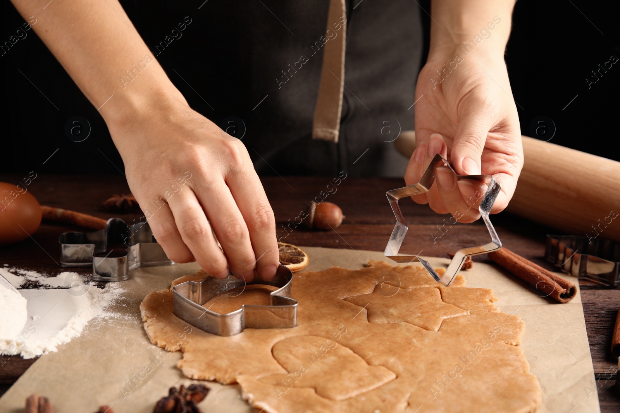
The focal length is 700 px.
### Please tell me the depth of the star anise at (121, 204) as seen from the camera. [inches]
Looks like 20.4 in.

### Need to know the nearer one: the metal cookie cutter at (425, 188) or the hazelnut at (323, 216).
The metal cookie cutter is closest.

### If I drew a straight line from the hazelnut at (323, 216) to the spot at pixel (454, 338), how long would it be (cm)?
I'd say 16.8 cm.

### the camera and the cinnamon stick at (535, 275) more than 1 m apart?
No

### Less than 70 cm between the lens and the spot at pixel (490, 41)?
Yes

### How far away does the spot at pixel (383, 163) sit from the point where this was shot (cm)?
68.8 cm or so.

